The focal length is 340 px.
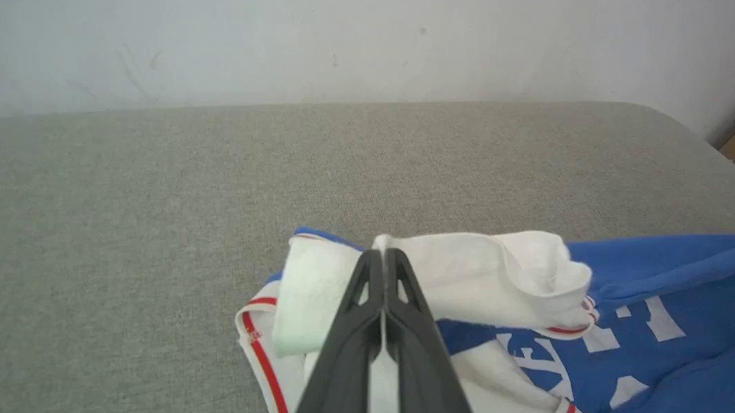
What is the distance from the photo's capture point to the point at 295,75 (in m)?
0.504

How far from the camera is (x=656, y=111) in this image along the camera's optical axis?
18.97 inches

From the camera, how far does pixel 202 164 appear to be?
309mm

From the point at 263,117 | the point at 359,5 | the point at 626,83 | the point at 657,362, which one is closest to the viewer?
the point at 657,362

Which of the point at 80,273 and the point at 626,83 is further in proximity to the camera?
the point at 626,83

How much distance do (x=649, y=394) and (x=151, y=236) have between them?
34.8cm

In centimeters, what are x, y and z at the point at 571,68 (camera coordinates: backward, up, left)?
(-58.5, 24.8, -36.3)

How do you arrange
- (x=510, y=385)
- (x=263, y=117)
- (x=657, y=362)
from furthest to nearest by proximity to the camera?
(x=263, y=117), (x=657, y=362), (x=510, y=385)

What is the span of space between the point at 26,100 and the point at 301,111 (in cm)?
37.6

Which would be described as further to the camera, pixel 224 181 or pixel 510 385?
pixel 224 181

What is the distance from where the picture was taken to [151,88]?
481mm

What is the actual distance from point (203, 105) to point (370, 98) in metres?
0.245

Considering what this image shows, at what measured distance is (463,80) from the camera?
1.851ft

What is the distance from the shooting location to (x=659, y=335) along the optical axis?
0.226m

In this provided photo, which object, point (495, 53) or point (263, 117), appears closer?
point (263, 117)

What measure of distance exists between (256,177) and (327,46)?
0.885ft

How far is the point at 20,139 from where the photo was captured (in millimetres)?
323

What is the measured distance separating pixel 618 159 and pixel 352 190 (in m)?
0.312

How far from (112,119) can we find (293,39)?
23.3cm

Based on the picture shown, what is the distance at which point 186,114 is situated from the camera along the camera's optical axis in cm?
36.9

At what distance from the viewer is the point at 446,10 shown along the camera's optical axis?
0.473m

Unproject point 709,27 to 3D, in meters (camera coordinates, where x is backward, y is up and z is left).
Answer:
(-0.573, 0.340, -0.642)

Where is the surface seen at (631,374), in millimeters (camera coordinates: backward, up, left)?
(-208, -111, -172)
